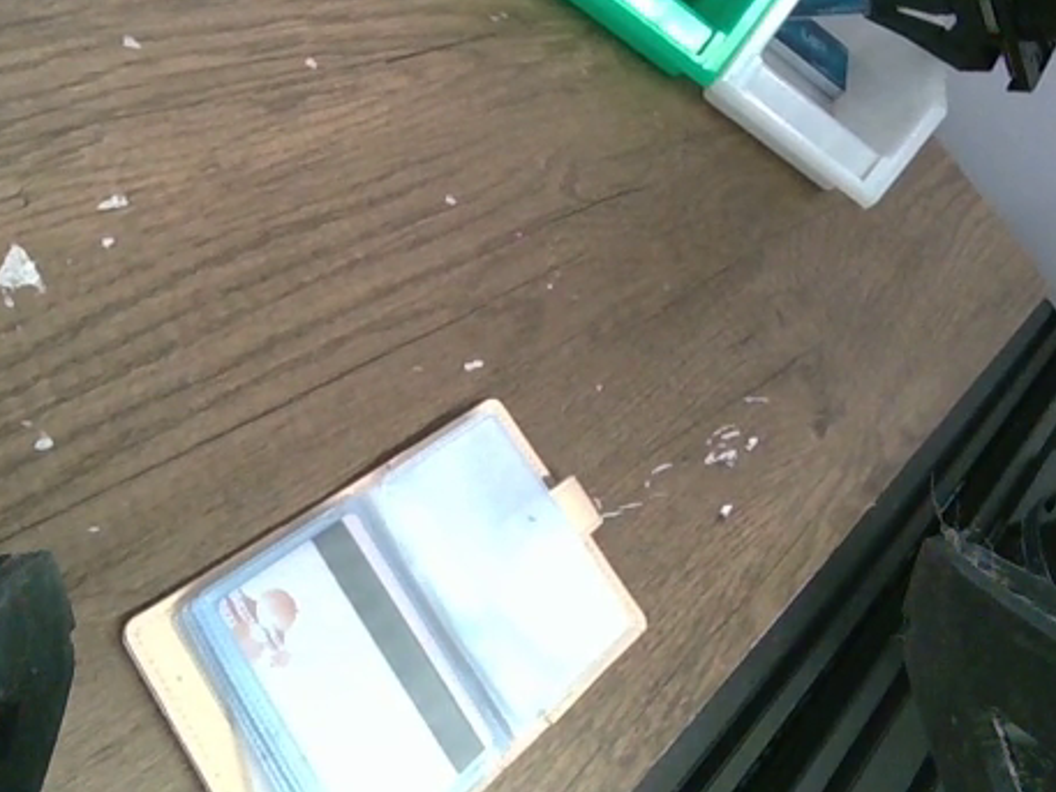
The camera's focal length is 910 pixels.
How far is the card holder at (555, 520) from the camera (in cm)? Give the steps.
Real size: about 15.5 cm
Opposite edges: (199, 776), (593, 534)
Size in pixels = sqrt((593 - 199)^2 + (776 - 534)^2) = 462 px
Distance from the camera = focal length * real size / size in pixels = 910 * 15.5 / 462 = 30.5 cm
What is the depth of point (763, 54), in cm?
58.9
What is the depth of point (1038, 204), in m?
0.68
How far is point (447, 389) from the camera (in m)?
0.35
